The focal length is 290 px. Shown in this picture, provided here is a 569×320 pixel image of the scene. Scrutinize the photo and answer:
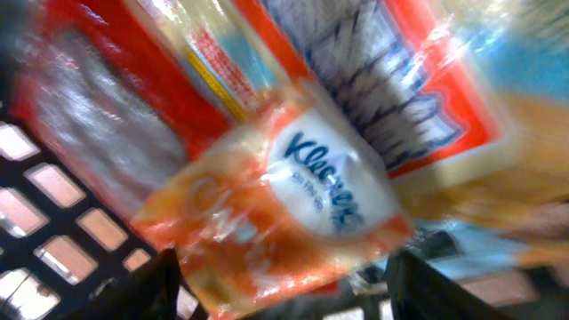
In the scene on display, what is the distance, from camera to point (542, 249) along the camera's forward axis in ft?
0.536

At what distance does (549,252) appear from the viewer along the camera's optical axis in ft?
0.536

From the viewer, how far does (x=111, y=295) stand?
0.066m

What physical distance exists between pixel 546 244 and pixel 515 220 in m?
0.024

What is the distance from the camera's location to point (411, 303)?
76 millimetres

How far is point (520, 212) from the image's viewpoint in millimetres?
157

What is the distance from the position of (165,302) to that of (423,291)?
74 millimetres

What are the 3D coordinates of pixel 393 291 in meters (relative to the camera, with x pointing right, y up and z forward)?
(0.033, -0.040, 0.087)

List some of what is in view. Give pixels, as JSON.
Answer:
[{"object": "orange Kleenex tissue pack", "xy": [302, 200]}]

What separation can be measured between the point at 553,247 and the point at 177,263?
0.199m

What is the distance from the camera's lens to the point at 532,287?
0.175 meters

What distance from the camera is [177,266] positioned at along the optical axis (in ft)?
0.320

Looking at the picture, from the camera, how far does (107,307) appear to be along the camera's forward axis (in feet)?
0.205

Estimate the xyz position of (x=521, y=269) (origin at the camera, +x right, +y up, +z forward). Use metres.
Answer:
(0.142, -0.066, 0.172)
